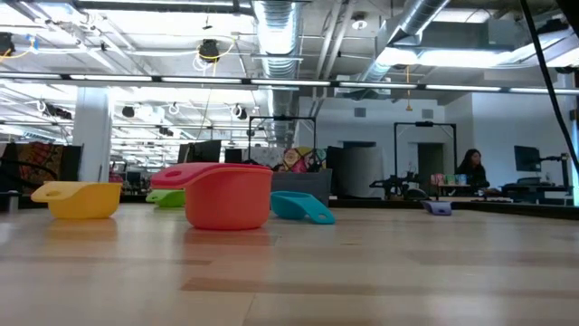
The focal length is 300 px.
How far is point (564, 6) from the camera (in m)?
0.327
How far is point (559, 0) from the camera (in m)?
0.326
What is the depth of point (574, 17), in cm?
32.9
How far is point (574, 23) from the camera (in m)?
0.333
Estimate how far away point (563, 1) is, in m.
0.325
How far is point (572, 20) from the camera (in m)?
0.332
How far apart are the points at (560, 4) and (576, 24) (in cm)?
3.0
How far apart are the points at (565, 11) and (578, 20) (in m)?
0.017
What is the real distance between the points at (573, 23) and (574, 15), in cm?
0.9
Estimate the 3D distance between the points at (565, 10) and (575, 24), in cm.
2.1
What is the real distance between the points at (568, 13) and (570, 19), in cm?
0.8
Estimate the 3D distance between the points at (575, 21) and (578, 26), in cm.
0.7
